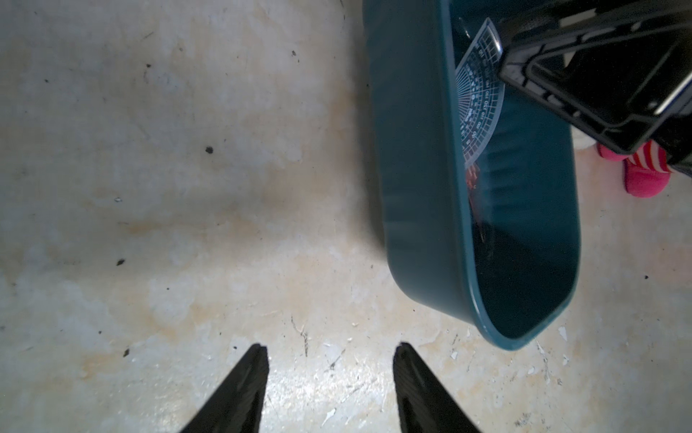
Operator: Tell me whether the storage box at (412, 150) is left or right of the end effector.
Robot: I'm going with right.
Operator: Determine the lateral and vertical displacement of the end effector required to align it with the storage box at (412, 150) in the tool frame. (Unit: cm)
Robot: It's 4.2 cm to the right and 6.0 cm up.
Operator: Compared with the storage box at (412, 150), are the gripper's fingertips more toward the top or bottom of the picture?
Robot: The gripper's fingertips are nearer the bottom of the picture than the storage box at (412, 150).
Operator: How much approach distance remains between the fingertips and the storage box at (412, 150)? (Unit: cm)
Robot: The storage box at (412, 150) is 6.8 cm ahead.
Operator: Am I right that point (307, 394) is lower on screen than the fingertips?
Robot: Yes.
